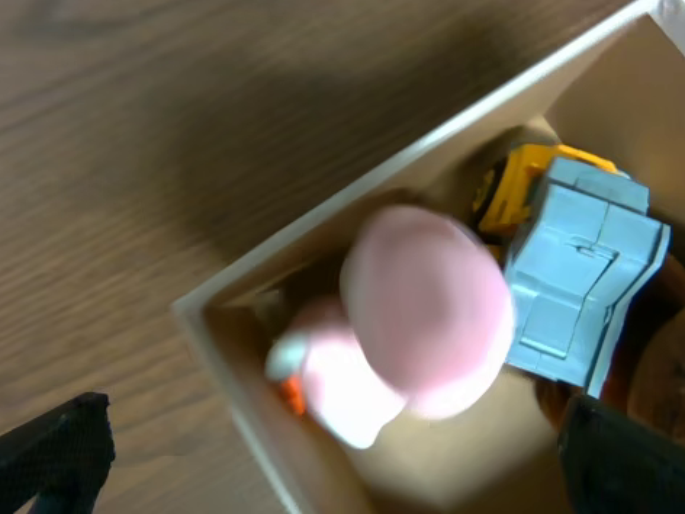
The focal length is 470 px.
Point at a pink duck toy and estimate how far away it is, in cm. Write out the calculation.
Position in the image: (388, 353)
Edge pixels: (341, 289), (480, 395)
Size in pixels = √((480 − 341)² + (395 − 289)²) = 175 px
True size ≈ 5.4 cm
Distance from the camera = focal length × true size / size in pixels = 470 × 5.4 / 175 = 14.5 cm
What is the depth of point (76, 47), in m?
0.260
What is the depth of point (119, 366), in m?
0.241
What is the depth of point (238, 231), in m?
0.246
